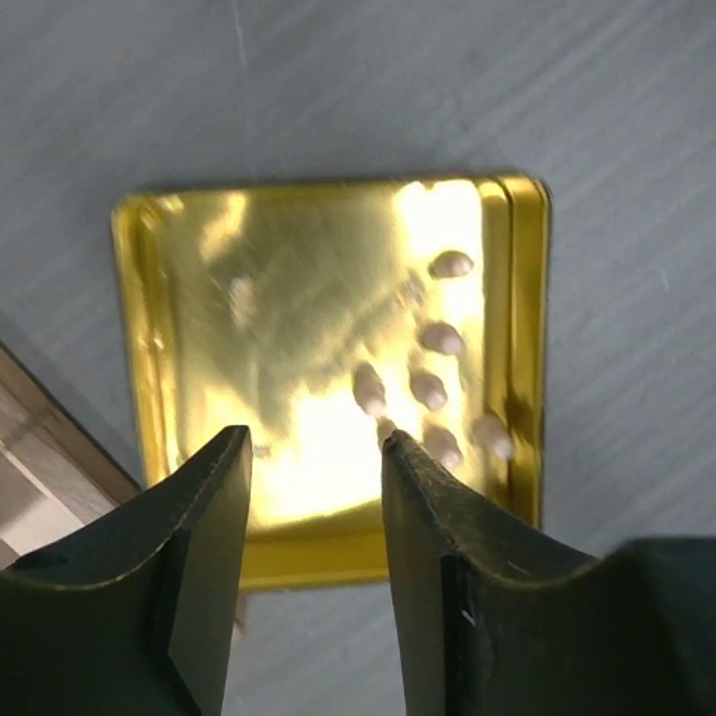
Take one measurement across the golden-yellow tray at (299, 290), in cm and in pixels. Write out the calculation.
True size ≈ 17.9 cm
Edge pixels: (136, 394), (541, 371)
Apparent size = sqrt((541 - 136)^2 + (394 - 371)^2) = 406 px
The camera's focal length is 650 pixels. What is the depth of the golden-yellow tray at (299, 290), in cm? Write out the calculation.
Depth = focal length * true size / apparent size = 650 * 17.9 / 406 = 28.7 cm
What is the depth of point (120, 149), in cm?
28.3
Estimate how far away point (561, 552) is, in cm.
7.6
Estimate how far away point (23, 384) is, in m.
0.292
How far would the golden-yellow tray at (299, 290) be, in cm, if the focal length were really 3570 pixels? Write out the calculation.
Depth = focal length * true size / apparent size = 3570 * 17.9 / 406 = 157.4 cm
